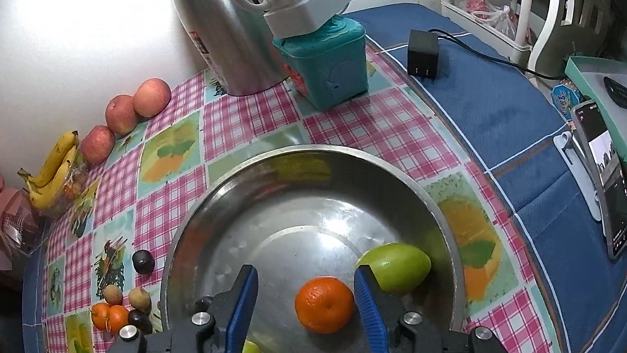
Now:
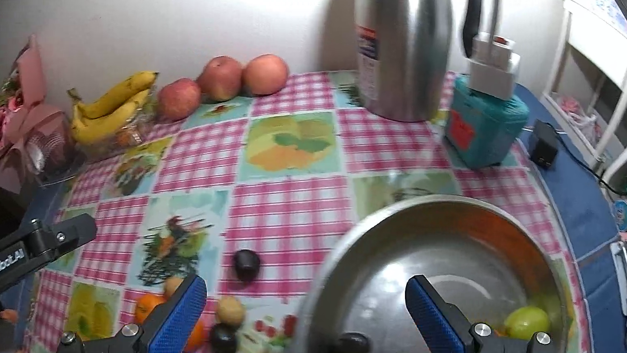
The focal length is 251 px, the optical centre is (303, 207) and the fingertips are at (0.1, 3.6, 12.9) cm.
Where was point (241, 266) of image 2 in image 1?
[138, 263]
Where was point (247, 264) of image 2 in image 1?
[141, 260]
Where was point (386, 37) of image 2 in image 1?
[202, 32]
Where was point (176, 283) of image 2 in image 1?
[109, 290]
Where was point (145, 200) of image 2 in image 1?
[90, 236]
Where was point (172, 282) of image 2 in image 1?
[107, 290]
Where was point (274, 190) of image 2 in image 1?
[158, 197]
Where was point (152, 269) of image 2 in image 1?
[102, 285]
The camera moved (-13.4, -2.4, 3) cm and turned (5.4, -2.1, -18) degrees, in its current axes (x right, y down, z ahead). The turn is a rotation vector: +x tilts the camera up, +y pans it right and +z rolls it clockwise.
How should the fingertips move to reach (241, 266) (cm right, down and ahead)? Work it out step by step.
In image 1: (138, 263)
Lens distortion: too large to triangulate
Estimated depth ≈ 19.5 cm
Right of the camera ≈ -5.1 cm
Down from the camera ≈ 4.8 cm
From the fingertips = (right, down, depth) - fingertips = (-5.1, 4.8, 19.5) - (0.1, 3.6, 12.9) = (-5.2, 1.2, 6.6) cm
Between the fingers? no
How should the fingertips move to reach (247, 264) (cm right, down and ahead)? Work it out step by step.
In image 1: (141, 260)
Lens distortion: too large to triangulate
Estimated depth ≈ 19.5 cm
Right of the camera ≈ -4.6 cm
Down from the camera ≈ 4.6 cm
From the fingertips = (right, down, depth) - fingertips = (-4.6, 4.6, 19.5) - (0.1, 3.6, 12.9) = (-4.7, 1.0, 6.6) cm
Between the fingers? no
